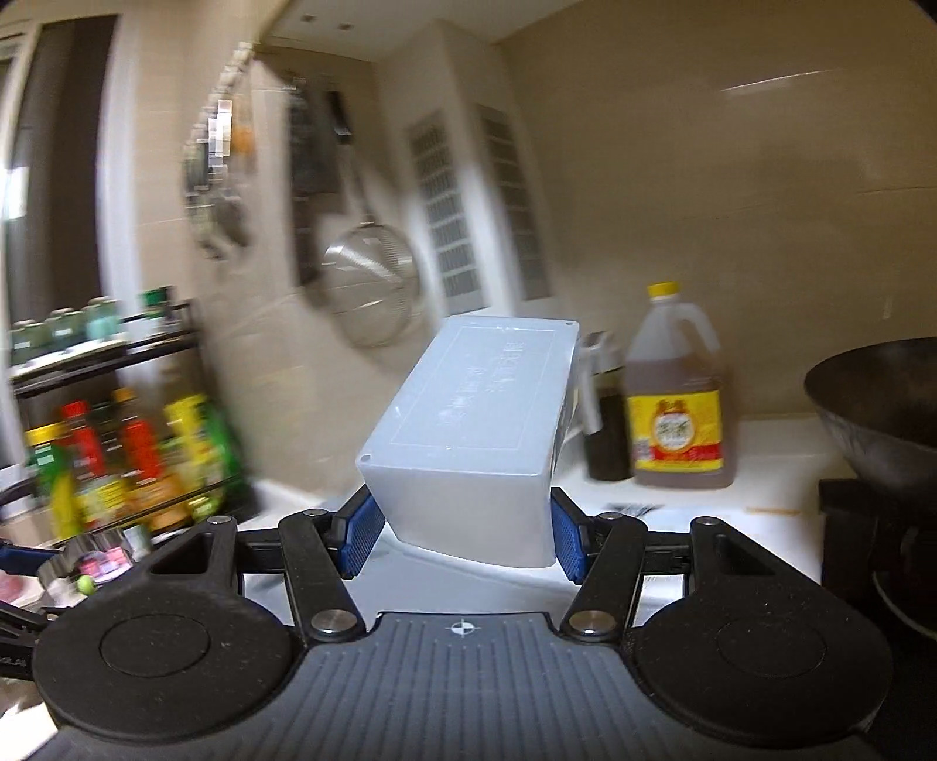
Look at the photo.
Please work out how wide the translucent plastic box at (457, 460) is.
53 mm
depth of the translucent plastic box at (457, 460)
112 mm
